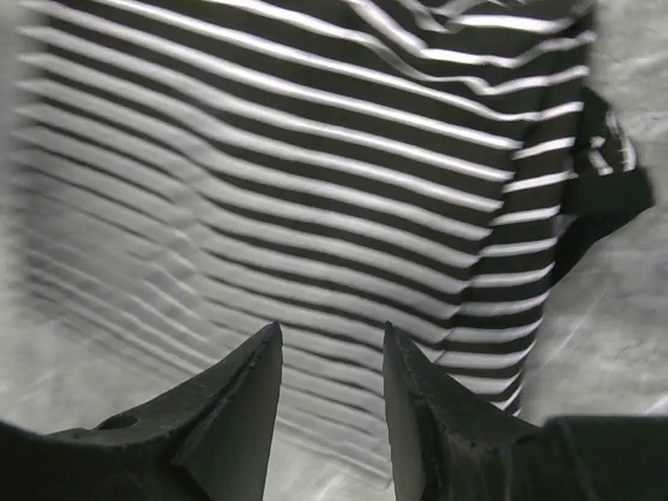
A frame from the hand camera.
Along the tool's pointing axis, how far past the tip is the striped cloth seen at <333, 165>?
Looks like 7.3 cm.

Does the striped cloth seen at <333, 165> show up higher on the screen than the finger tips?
Yes.

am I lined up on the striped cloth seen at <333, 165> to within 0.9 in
Yes.

